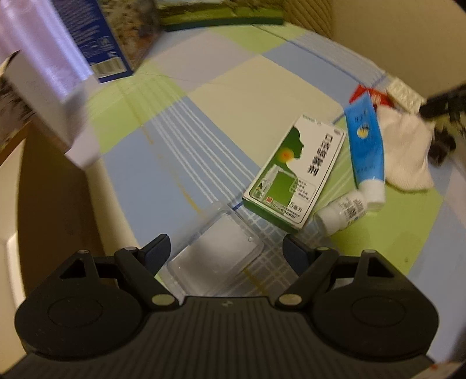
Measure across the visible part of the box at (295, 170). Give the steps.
Physical size ≈ 5.2 cm
Edge pixels: (270, 156), (323, 185)
Size in the image = √((323 - 270)² + (185 - 156)²) = 60 px
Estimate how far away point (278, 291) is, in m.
0.164
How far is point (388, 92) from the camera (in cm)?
19.4
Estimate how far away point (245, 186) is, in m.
0.211
